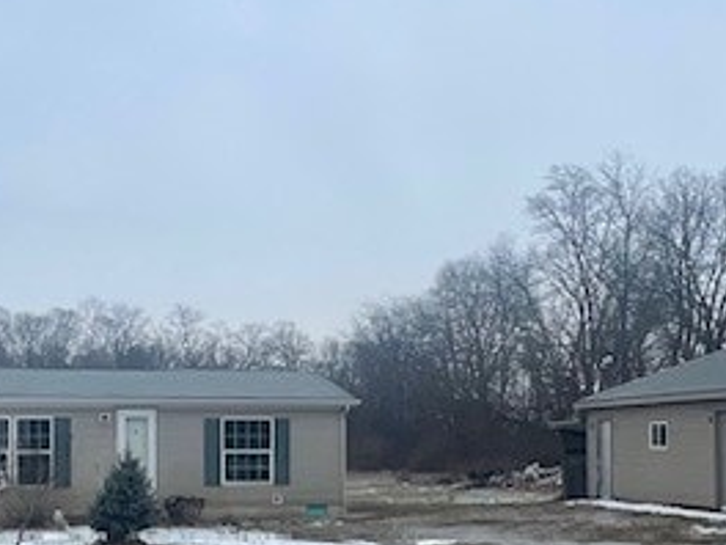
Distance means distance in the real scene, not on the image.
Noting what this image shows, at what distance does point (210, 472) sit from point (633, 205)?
32.0 metres

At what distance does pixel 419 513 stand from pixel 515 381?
22.4m

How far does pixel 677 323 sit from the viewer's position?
4352cm

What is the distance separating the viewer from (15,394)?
68.0 ft

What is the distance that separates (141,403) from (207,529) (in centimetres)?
333

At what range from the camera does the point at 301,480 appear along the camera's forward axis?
21.3m

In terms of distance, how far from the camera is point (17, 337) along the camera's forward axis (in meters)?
61.7

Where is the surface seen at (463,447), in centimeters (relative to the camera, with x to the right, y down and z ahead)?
(424, 737, 4232)

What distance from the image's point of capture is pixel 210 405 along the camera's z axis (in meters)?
21.2

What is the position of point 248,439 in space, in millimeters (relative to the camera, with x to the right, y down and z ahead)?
(-2352, 3488, 21278)

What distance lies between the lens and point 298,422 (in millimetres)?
21430

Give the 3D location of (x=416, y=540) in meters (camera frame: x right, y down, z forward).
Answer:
(0.90, 4.53, 16.83)

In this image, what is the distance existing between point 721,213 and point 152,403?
109 feet

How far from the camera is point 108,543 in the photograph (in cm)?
1584

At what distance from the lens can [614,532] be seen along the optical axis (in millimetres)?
17888

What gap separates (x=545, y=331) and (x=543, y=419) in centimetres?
475

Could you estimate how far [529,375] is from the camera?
44.6 meters
